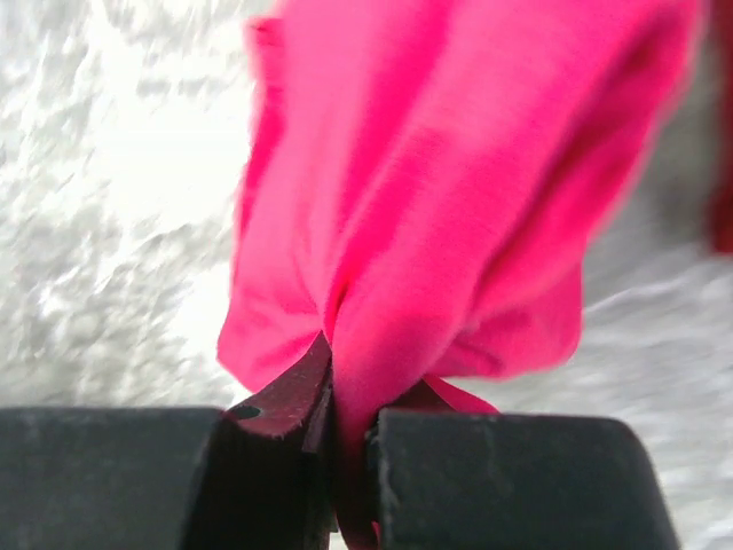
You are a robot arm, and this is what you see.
### How far is the point at x=42, y=185 from me, looking through this camera (inches)? No need to be exact. Say it as you would aloud.
eleven inches

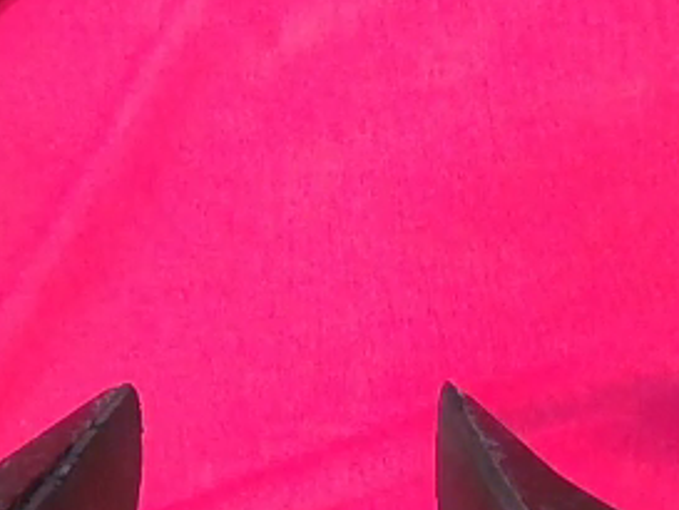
### How far is the point at x=404, y=269 from me, looking through this camera (inches)? No need to be exact. Say it as you would aloud.
nine inches

